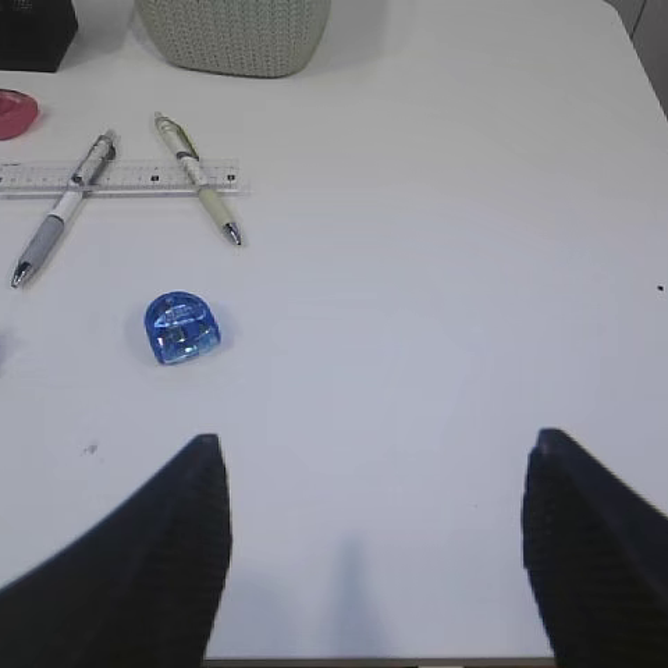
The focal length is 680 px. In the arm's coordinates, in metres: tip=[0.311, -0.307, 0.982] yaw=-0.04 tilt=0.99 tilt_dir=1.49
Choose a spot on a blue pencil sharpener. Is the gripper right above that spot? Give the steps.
Blue pencil sharpener: at (180, 323)
Spot straight below the gripper: (334, 624)
Gap right in the image ≈ -0.088 m
Gap up in the image ≈ 0.153 m
Image right, in the arm's axes = (cos(yaw), sin(yaw)) = (cos(-0.04), sin(-0.04)) = (0.999, -0.040)
Image up, in the arm's axes = (-sin(yaw), cos(yaw)) = (0.040, 0.999)
Move = gap right · image right + gap up · image up = -0.088 · (0.999, -0.040) + 0.153 · (0.040, 0.999) = (-0.082, 0.156) m
New position = tip + move = (0.311, -0.307) + (-0.082, 0.156) = (0.229, -0.151) m
Length of the move = √((-0.082)² + 0.156²) = 0.176 m
Lined up (within 0.02 m)? 0.176 ≥ 0.02, so no
